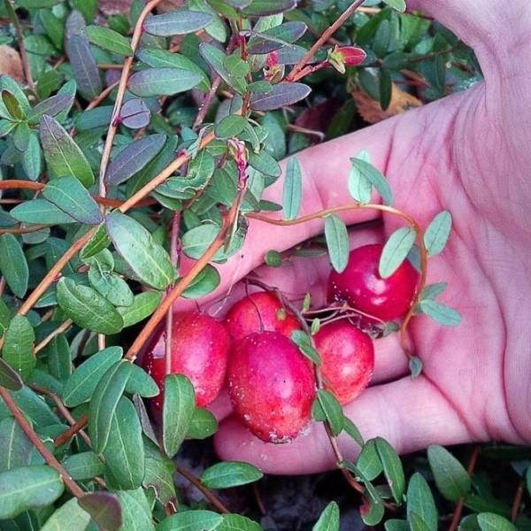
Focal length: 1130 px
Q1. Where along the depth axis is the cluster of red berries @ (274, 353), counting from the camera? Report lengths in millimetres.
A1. 233 millimeters

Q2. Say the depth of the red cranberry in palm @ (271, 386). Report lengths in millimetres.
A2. 232 millimeters

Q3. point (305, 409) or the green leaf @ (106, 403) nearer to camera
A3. the green leaf @ (106, 403)

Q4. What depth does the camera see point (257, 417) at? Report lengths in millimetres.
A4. 235 millimeters

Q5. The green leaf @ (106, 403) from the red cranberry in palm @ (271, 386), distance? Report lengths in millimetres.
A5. 54 millimeters

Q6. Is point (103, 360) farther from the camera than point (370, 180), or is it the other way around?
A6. point (370, 180)

